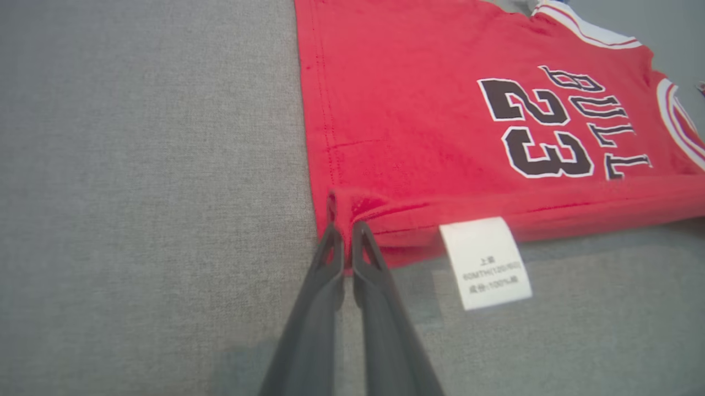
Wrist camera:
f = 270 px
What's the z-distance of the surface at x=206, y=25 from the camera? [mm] 205 millimetres
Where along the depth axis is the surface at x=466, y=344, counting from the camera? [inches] 5.9 inches
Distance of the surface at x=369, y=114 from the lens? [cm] 18.9 centimetres
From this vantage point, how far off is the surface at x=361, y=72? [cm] 20.6 centimetres
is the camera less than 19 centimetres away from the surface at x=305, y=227 yes
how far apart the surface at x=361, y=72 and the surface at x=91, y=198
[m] 0.185 metres
